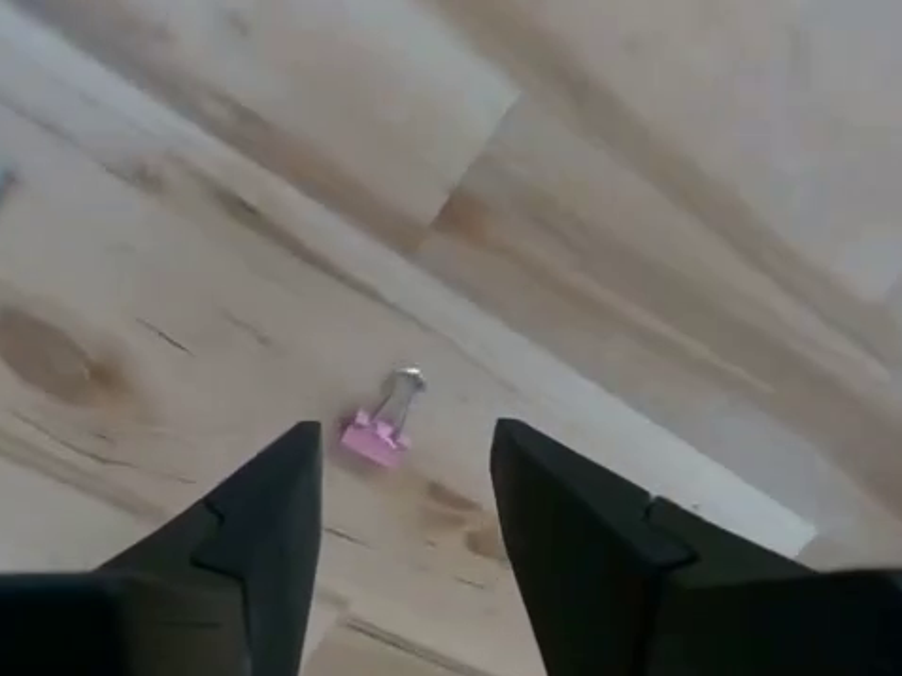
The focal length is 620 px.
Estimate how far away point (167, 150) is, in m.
0.131
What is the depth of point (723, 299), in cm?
14.9
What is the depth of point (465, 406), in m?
0.155
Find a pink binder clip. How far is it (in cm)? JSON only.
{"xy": [374, 437], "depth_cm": 15.6}
